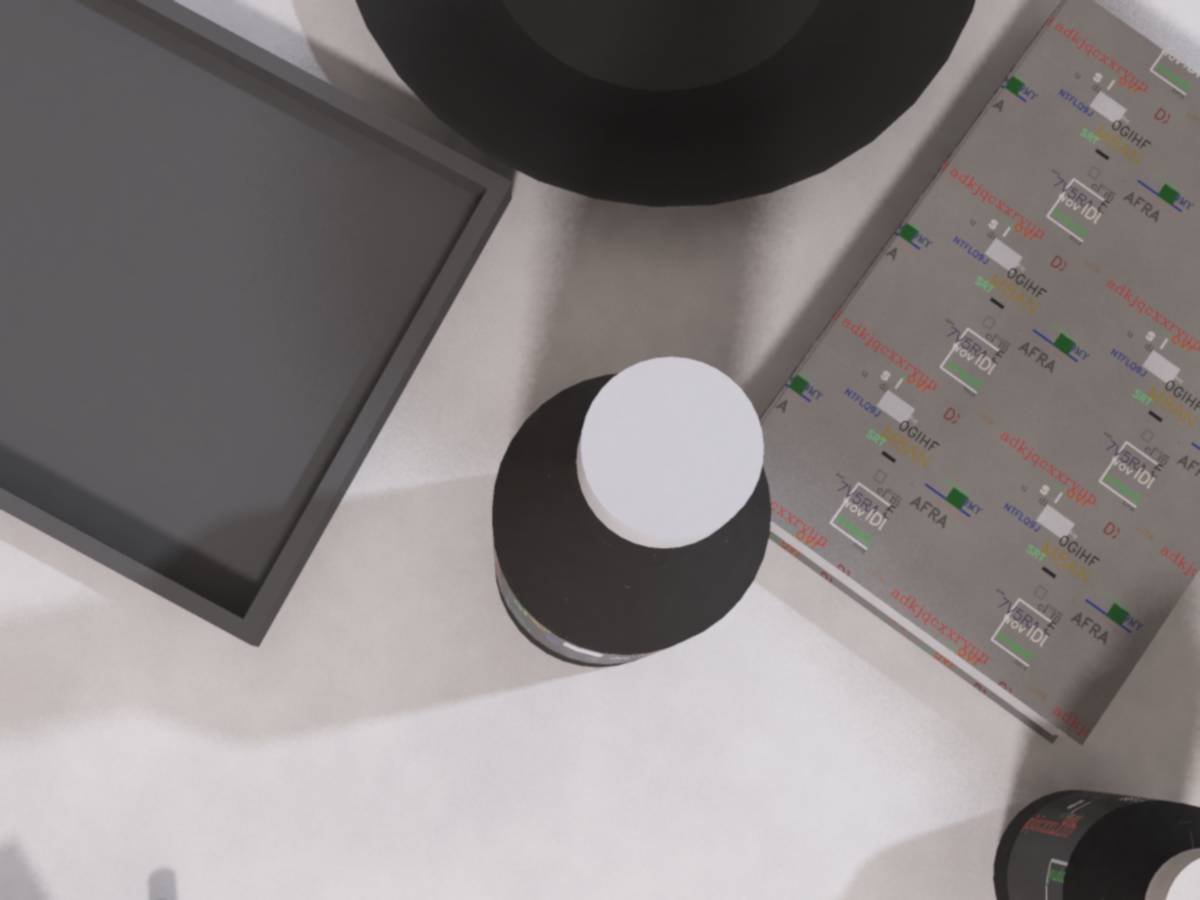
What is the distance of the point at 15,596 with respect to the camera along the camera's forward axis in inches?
20.26

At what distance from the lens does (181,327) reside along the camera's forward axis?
0.53 m

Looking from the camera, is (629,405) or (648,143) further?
(648,143)

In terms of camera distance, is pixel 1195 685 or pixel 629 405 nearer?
pixel 629 405

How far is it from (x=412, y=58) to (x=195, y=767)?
0.21m

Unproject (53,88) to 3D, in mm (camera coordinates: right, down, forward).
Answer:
(-161, -106, 533)

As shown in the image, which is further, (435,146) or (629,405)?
(435,146)

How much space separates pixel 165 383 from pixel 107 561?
0.183 ft

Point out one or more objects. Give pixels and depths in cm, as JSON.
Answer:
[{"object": "bottle", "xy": [631, 512], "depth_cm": 29.5}]

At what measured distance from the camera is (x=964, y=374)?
0.51 m

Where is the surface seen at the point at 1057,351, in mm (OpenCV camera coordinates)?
(129, -28, 512)

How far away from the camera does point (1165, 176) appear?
0.52 metres

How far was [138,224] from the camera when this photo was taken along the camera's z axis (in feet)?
1.74

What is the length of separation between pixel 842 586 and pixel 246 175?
0.21 meters

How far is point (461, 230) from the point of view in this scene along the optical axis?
1.751ft

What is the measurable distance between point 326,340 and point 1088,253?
220mm

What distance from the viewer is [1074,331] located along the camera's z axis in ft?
1.69

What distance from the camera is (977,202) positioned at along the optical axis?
1.698 feet
